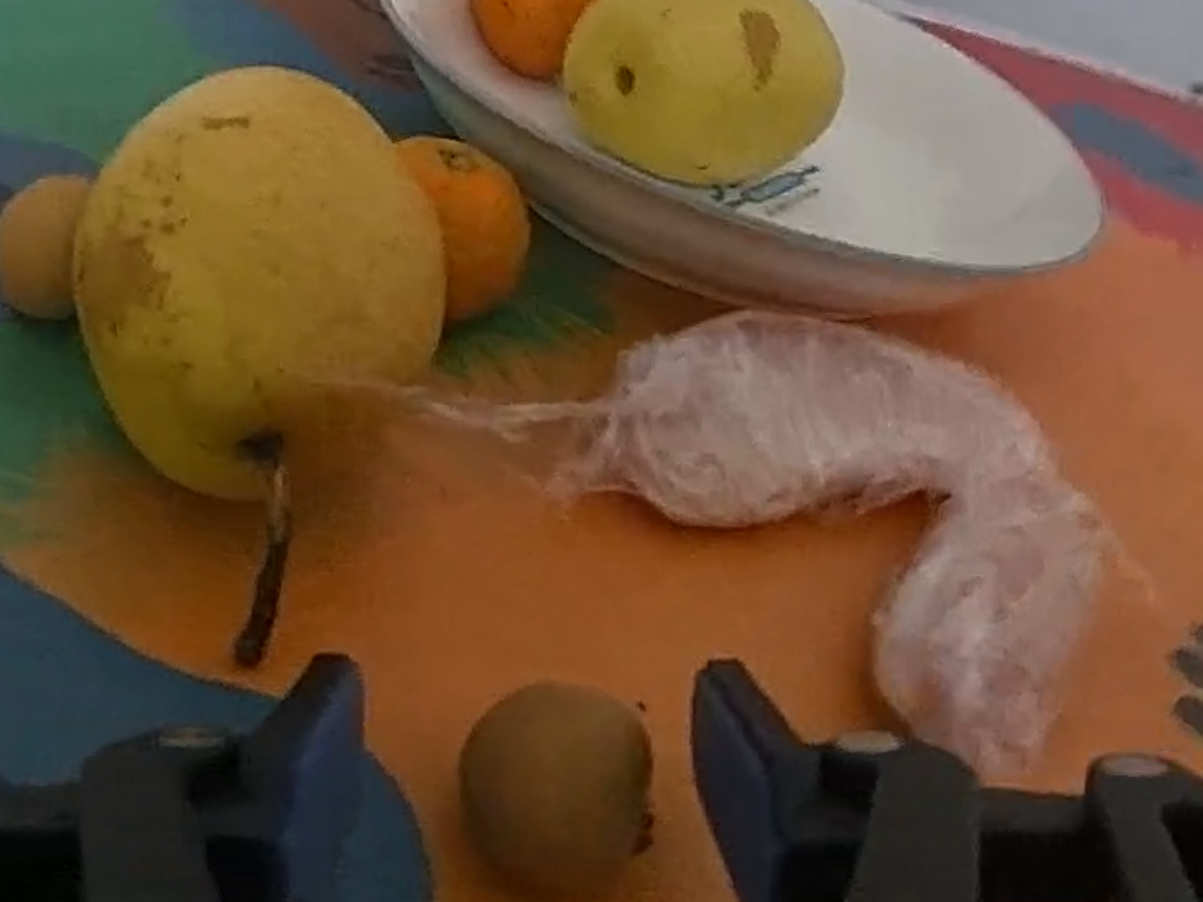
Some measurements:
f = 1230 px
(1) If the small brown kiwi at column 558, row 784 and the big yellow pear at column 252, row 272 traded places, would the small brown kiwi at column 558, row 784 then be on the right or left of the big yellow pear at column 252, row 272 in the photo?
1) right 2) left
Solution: 2
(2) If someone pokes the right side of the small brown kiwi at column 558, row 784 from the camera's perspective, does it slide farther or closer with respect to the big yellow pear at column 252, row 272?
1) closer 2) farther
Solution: 1
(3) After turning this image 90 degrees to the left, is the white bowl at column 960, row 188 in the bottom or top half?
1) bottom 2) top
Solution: 2
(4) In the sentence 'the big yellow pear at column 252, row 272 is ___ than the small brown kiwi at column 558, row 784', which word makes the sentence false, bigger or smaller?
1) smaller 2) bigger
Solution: 1
